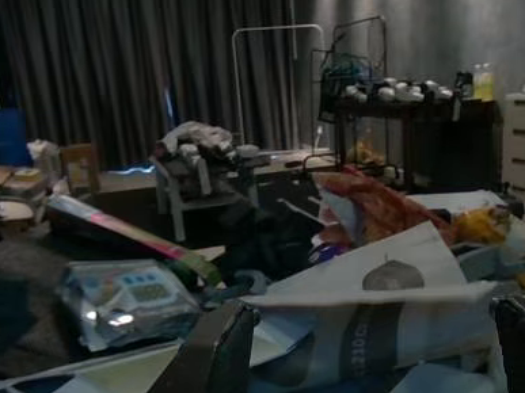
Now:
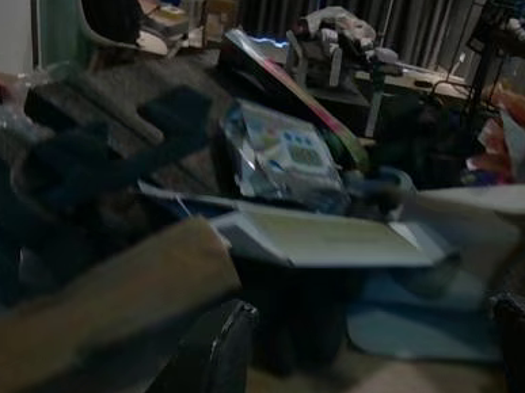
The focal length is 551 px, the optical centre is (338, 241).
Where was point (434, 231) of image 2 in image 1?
[283, 320]
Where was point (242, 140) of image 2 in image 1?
[80, 300]
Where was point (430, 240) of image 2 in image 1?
[279, 331]
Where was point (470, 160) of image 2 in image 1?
[315, 237]
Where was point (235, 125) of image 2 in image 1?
[71, 288]
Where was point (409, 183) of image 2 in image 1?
[261, 280]
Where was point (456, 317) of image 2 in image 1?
[327, 391]
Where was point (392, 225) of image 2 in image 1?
hidden
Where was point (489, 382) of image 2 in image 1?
out of view
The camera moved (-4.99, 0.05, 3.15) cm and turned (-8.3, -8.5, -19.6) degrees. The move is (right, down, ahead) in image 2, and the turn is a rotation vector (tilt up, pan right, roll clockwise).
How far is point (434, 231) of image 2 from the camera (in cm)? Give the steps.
Same point in image 1: (283, 320)
Lens distortion: small
With the camera's turn undone = (283, 320) rotated by (8.3, 8.5, 19.6) degrees = (354, 232)
Shift in x = 354 − 434 = -80 px
Pixels from centre = 354 − 338 = 16 px
Depth = (focal length × move right − pixels from centre × move ahead) ÷ shift = (551 × (-4.99) − 16 × 3.15) ÷ (-80) = (-2749.49 − 50.4) ÷ (-80) = -2799.89 ÷ (-80) = 35.0 cm
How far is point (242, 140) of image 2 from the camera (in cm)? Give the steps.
Same point in image 1: (80, 300)
Lens distortion: small
With the camera's turn undone = (80, 300) rotated by (8.3, 8.5, 19.6) degrees = (180, 148)
Shift in x = 180 − 242 = -62 px
Pixels from centre = 180 − 338 = -158 px
Depth = (focal length × move right − pixels from centre × move ahead) ÷ shift = (551 × (-4.99) − (-158) × 3.15) ÷ (-62) = (-2749.49 − (-497.7)) ÷ (-62) = -2251.79 ÷ (-62) = 36.3 cm
